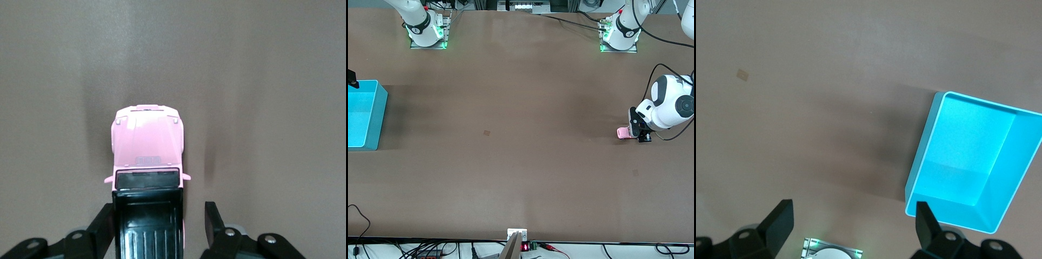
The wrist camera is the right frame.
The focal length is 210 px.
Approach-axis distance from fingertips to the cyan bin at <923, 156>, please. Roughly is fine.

About 30 cm

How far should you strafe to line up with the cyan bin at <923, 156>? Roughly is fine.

Right: 13 cm

